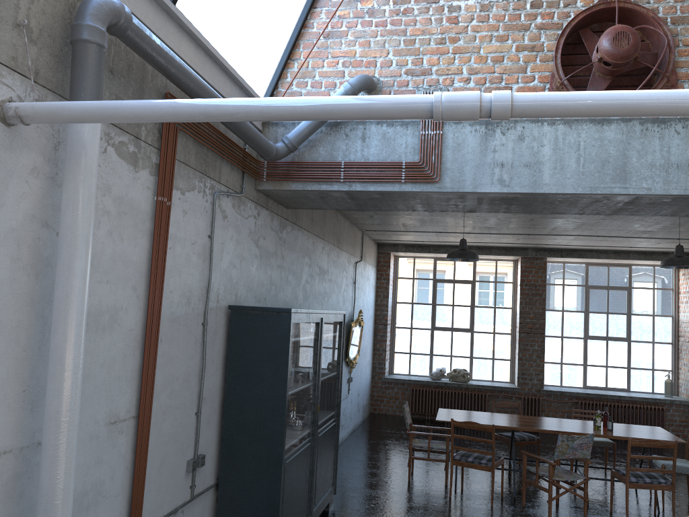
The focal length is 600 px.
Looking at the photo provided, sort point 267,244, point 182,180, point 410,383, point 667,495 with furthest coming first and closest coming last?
point 410,383
point 667,495
point 267,244
point 182,180

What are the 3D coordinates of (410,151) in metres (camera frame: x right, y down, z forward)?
(0.61, -0.99, 5.51)

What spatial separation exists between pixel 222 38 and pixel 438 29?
2.11 m

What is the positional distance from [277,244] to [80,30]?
151 inches

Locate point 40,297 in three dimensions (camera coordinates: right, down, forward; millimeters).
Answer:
(-1486, 193, 2919)

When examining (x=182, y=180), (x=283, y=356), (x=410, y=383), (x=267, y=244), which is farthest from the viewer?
(x=410, y=383)

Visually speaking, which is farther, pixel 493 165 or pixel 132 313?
pixel 493 165

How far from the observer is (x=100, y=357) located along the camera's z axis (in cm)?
342

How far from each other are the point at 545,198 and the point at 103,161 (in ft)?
12.6

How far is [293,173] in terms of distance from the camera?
569cm

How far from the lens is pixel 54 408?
8.88 ft

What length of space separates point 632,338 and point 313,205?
9.98 meters

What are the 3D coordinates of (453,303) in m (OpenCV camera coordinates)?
(2.61, 1.07, 14.24)

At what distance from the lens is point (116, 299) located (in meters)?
3.56

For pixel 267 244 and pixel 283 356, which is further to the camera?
pixel 267 244

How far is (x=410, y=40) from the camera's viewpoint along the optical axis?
5.72 meters

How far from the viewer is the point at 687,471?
7.62 meters

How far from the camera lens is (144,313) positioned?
388 cm

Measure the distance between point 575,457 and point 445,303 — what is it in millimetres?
7369

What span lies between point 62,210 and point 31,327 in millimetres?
589

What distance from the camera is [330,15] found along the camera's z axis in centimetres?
591

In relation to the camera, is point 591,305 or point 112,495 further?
point 591,305

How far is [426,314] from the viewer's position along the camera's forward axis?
1436cm
